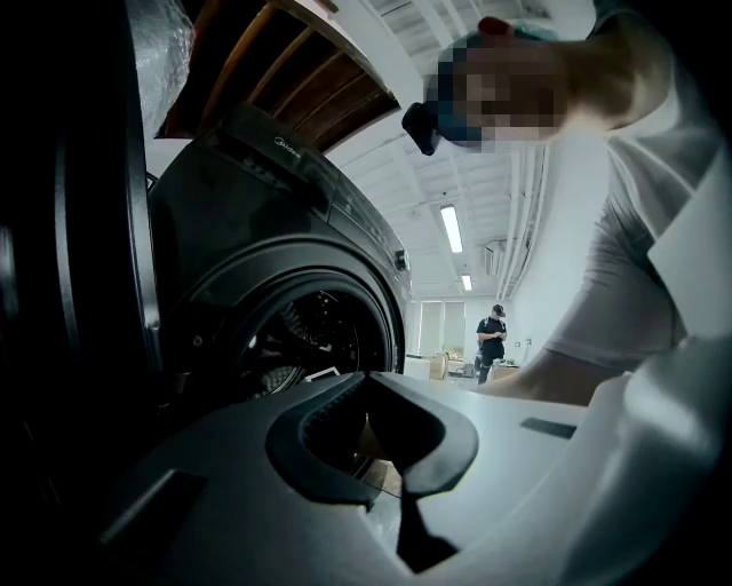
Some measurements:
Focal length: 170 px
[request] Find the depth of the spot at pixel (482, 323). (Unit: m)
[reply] 2.78 meters
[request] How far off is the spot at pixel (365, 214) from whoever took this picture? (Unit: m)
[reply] 0.34 meters
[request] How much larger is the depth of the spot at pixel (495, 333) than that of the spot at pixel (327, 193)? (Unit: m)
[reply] 2.22 meters
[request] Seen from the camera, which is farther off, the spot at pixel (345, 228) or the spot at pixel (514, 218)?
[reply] the spot at pixel (514, 218)
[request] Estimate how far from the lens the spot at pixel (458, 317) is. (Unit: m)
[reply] 5.14 meters
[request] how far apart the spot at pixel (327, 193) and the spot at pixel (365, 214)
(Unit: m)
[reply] 0.10 meters
